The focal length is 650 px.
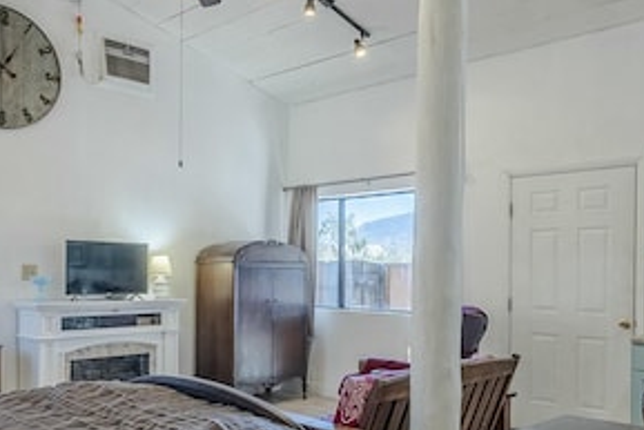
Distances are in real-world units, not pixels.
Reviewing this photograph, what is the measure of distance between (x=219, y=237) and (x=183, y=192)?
63 centimetres

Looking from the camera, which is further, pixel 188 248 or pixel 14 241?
pixel 188 248

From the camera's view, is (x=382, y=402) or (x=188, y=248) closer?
(x=382, y=402)

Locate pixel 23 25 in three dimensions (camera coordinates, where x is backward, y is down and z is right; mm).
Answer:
(-5502, -1584, -2546)

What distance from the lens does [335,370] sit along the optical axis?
686cm

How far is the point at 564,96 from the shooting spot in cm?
541

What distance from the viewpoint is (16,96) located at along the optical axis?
544cm

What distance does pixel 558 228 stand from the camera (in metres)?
5.36

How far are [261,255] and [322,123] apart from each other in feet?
5.69

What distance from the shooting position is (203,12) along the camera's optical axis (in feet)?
19.8

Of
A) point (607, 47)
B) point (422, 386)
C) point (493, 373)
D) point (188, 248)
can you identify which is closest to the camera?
point (422, 386)

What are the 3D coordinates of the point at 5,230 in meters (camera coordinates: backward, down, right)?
(-5.30, 0.14, -2.68)

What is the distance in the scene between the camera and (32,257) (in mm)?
5454

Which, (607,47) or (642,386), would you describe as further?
(607,47)

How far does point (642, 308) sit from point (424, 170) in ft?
9.61

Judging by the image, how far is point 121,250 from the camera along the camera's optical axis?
591cm

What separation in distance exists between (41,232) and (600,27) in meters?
4.84

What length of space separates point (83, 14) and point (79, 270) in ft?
7.60

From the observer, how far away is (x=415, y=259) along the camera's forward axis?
112 inches

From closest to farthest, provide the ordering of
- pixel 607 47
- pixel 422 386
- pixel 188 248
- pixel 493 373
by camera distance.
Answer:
pixel 422 386
pixel 493 373
pixel 607 47
pixel 188 248

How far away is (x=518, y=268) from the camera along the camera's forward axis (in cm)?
555

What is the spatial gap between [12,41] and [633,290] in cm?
534

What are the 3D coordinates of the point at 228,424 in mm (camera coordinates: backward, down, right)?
(-2328, 786, -353)
